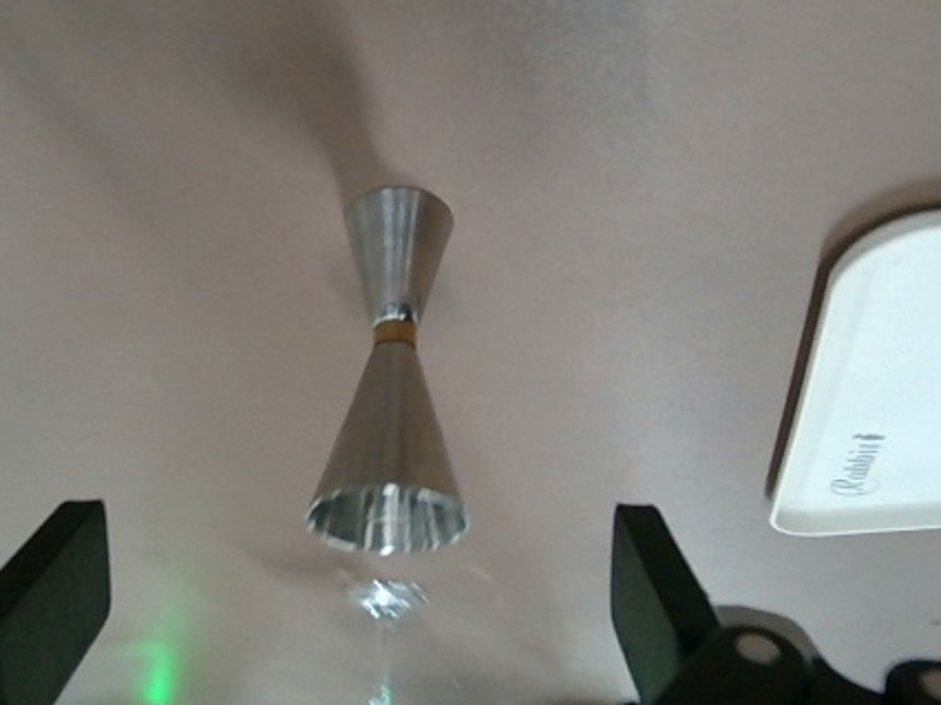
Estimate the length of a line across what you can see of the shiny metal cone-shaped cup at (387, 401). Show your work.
True size ≈ 12.2 cm
Opposite edges: (387, 188), (387, 553)
Apparent size = 553 − 188 = 365 px
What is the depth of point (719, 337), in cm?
37.8
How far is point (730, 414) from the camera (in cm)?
43.3
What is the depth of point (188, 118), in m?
0.280
